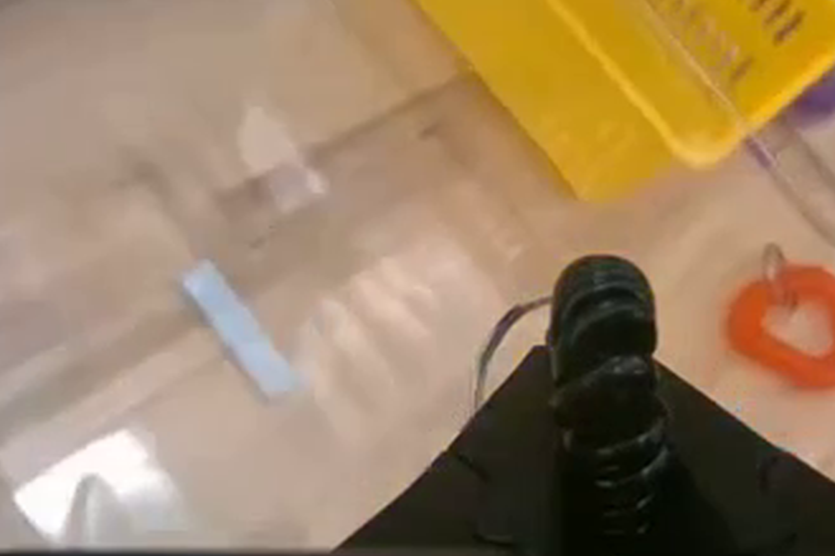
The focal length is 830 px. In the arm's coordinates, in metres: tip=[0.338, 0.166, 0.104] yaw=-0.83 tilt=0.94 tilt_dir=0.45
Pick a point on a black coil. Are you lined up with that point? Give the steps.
Black coil: pixel (600, 336)
Where the gripper would land if it went straight down: (386, 547)
Offset right in the image ≈ -0.011 m, ignoring height (the point only appears right of the landing spot because of the viewpoint)
Offset up in the image ≈ -0.005 m, ignoring height (the point only appears above the landing spot because of the viewpoint)
Image right, in the arm's axes = (cos(yaw), sin(yaw)) = (cos(-0.83), sin(-0.83)) = (0.675, -0.738)
Image up, in the arm's axes = (-sin(yaw), cos(yaw)) = (0.738, 0.675)
Move = offset right × image right + offset up × image up = -0.011 × (0.675, -0.738) + (-0.005) × (0.738, 0.675) = (-0.011, 0.005) m
Target = tip + move = (0.338, 0.166) + (-0.011, 0.005) = (0.327, 0.171) m
Distance to move = √((-0.011)² + 0.005²) = 0.012 m
Lined up (within 0.02 m)? 0.012 < 0.02, so yes
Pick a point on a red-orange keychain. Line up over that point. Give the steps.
Red-orange keychain: pixel (798, 285)
Where the gripper would land if it went straight down: (386, 547)
Offset right in the image ≈ 0.140 m
Offset up in the image ≈ 0.098 m
Image right, in the arm's axes = (cos(yaw), sin(yaw)) = (cos(-0.83), sin(-0.83)) = (0.675, -0.738)
Image up, in the arm's axes = (-sin(yaw), cos(yaw)) = (0.738, 0.675)
Move = offset right × image right + offset up × image up = 0.140 × (0.675, -0.738) + 0.098 × (0.738, 0.675) = (0.167, -0.037) m
Target = tip + move = (0.338, 0.166) + (0.167, -0.037) = (0.505, 0.129) m
Distance to move = √(0.167² + (-0.037)²) = 0.171 m
Lined up before the move (within 0.02 m)? 0.171 ≥ 0.02, so no
